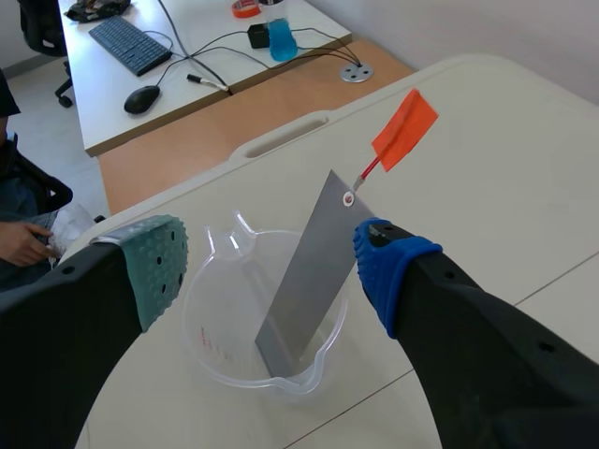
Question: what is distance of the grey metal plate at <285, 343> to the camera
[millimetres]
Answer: 239mm or so.

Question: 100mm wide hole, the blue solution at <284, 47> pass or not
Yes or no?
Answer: yes

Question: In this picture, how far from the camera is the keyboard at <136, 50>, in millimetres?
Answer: Looks like 1026mm.

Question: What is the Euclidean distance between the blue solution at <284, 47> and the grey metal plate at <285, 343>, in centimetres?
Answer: Looks like 82.8cm.

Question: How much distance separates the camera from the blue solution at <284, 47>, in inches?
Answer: 35.1in or so.

